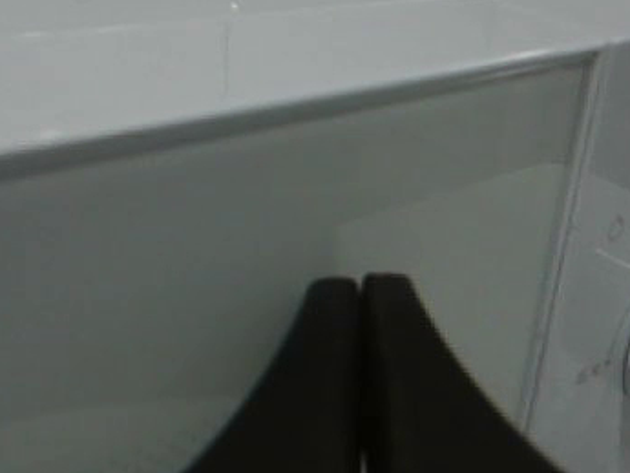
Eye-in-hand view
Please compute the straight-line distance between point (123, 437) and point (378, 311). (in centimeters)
3.6 centimeters
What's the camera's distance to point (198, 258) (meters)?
0.111 meters
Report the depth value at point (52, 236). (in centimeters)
9.9 centimeters
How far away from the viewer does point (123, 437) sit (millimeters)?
116 millimeters
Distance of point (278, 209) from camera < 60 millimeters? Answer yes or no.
no
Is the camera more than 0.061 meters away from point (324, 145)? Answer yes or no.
yes
